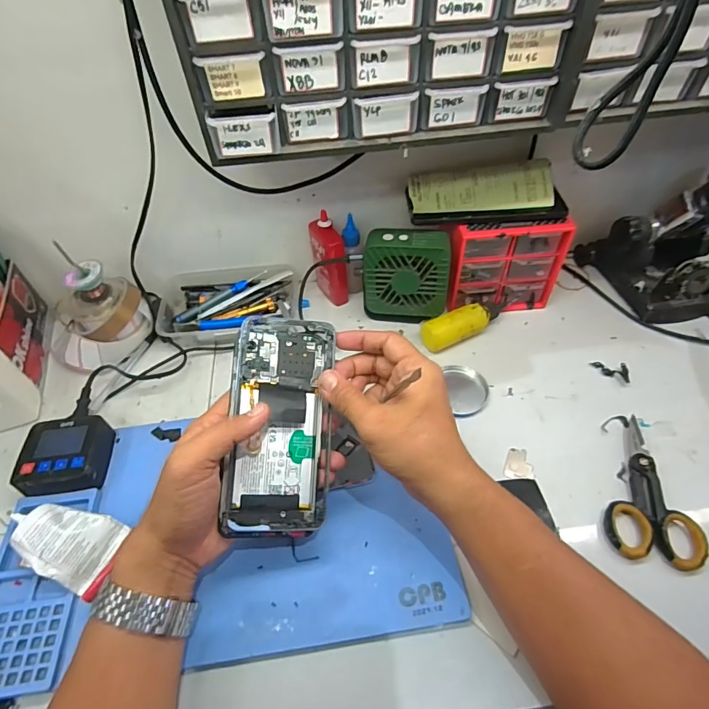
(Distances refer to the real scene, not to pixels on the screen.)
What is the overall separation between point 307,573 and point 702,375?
462 millimetres

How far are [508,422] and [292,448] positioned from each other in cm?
23.6

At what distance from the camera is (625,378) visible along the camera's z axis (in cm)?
48.5

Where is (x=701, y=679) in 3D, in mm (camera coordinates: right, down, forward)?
(203, 191, 260)

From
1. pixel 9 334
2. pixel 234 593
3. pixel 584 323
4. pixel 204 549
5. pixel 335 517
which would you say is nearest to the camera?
pixel 204 549

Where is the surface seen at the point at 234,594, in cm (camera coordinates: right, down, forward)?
(-9.7, 19.3, 35.6)

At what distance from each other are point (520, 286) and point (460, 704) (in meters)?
0.415

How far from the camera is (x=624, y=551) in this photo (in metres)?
0.367

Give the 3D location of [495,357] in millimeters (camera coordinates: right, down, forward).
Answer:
(164, 3, 516)

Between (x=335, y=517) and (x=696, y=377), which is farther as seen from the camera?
(x=696, y=377)

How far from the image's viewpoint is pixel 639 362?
0.496m

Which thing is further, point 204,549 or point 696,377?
point 696,377

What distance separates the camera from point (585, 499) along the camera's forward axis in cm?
40.4

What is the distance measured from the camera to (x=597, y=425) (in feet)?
1.489

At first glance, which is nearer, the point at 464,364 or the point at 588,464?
the point at 588,464

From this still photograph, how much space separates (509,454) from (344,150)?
321mm

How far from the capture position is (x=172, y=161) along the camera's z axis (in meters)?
0.472

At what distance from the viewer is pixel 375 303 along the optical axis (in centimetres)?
53.6

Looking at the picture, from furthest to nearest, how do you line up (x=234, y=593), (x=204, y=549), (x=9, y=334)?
1. (x=9, y=334)
2. (x=234, y=593)
3. (x=204, y=549)

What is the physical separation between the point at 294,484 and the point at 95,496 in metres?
0.203

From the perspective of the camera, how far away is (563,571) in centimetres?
28.3

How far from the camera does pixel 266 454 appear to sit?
345mm

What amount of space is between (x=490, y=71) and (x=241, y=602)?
1.503 feet
